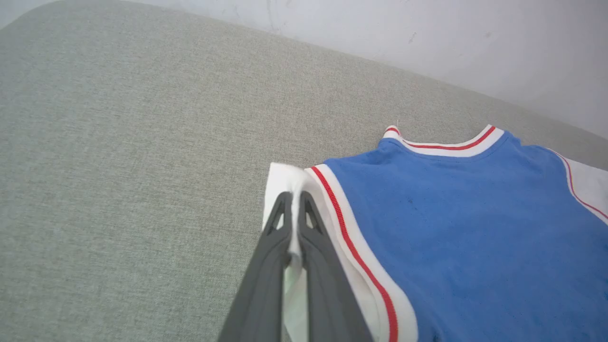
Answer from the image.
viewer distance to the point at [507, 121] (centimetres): 32.9
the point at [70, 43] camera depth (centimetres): 23.1
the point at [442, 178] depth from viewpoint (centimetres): 21.4
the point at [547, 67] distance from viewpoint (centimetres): 44.3
